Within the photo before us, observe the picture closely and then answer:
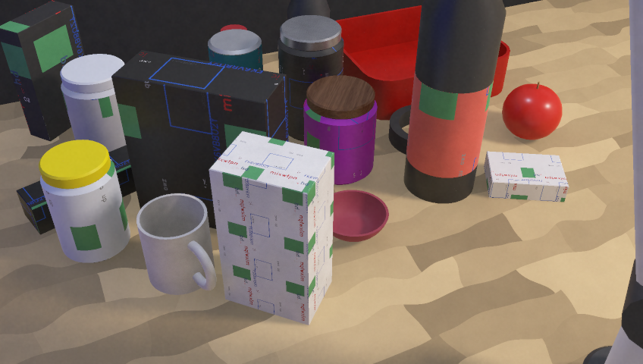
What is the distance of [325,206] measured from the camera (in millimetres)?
613

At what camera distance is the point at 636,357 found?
20.61 inches

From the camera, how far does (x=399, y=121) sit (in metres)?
0.913

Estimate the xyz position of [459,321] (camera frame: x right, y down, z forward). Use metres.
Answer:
(0.139, 0.140, 0.662)

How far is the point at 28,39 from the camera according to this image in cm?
82.2

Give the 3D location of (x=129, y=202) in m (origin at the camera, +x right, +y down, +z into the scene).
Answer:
(-0.235, 0.025, 0.805)

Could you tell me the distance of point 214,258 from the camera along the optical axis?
2.396 ft

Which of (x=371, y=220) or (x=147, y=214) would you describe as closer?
(x=147, y=214)

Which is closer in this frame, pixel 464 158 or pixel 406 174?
pixel 464 158

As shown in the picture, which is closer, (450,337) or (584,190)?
(450,337)

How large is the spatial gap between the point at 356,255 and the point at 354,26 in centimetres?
48.2

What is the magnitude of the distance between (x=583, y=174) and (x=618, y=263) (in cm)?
16.0

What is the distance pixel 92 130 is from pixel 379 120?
0.392 m

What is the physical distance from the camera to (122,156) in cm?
81.3

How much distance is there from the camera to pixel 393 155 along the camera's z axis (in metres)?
0.883

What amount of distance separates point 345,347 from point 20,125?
59.2cm

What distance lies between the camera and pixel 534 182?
798 mm

